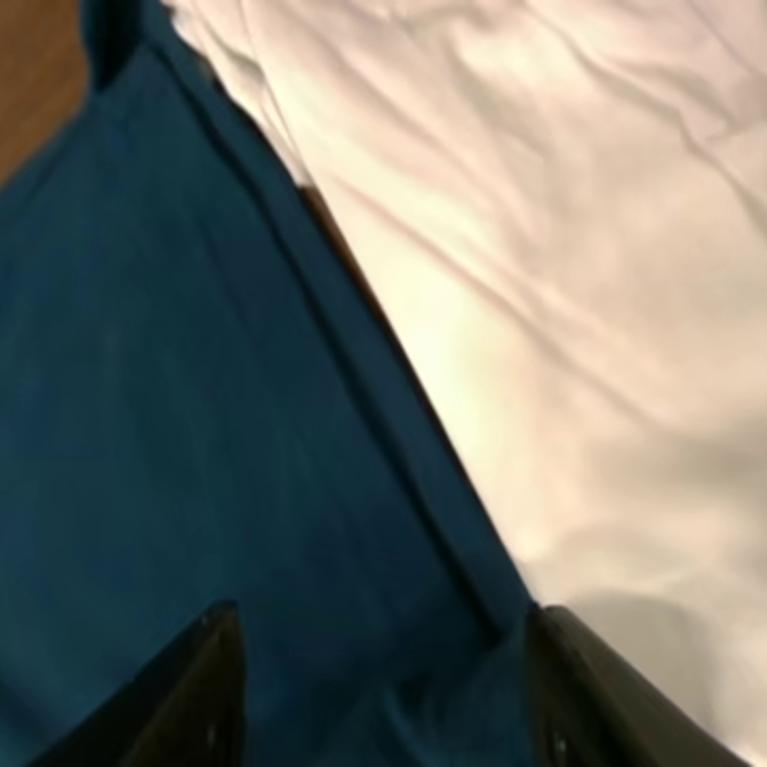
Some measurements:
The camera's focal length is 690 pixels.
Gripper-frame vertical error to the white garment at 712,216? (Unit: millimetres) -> up by 45 mm
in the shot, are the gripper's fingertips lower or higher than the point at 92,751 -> higher
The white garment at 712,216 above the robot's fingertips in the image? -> yes
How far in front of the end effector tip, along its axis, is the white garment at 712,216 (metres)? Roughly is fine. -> 0.06 m
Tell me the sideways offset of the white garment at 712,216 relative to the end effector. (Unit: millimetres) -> right by 60 mm
